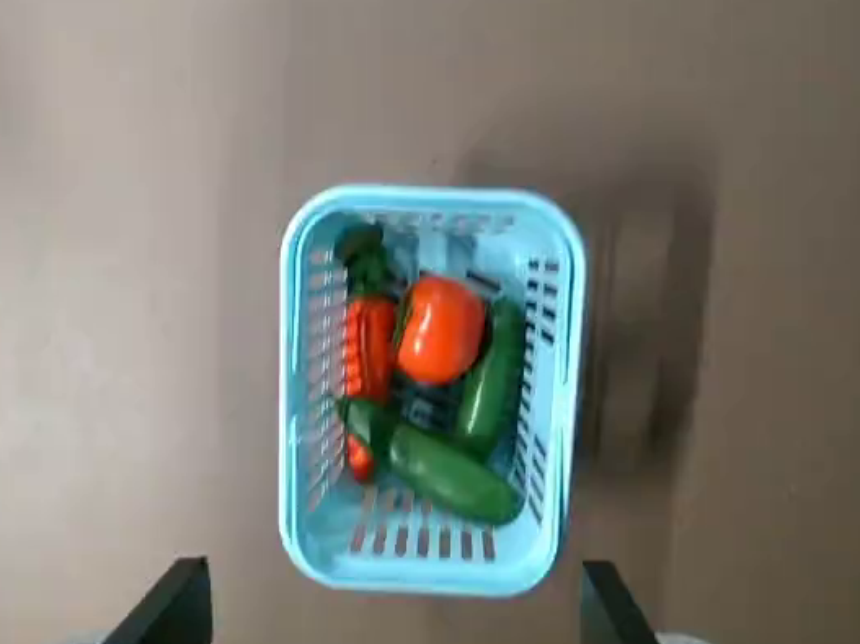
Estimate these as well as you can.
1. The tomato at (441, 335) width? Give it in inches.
About 2.5 inches.
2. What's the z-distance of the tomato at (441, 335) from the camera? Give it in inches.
19.3 inches.
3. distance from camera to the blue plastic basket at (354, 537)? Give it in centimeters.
Around 48.4 centimeters.
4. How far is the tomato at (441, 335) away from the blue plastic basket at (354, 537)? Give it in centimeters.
Around 16.9 centimeters.
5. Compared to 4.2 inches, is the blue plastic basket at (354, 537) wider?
yes
